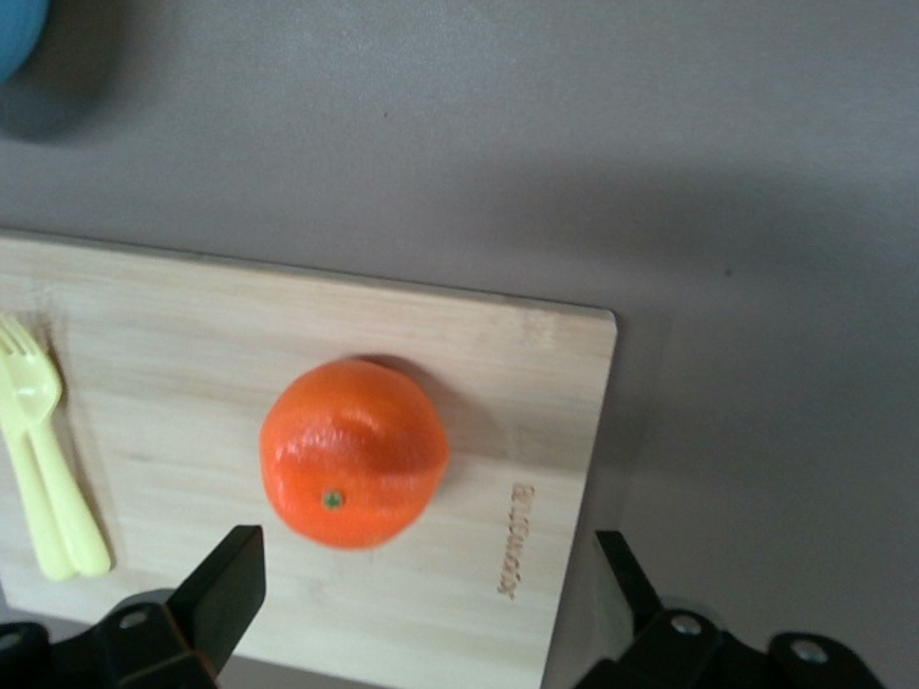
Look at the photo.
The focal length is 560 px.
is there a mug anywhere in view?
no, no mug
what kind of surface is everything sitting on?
It's a plain, smooth grey surface.
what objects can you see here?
cutting board, orange fruit, pale yellow utensils, part of a blue object
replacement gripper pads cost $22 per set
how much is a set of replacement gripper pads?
$22
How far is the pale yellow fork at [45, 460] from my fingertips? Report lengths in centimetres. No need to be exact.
23 centimeters.
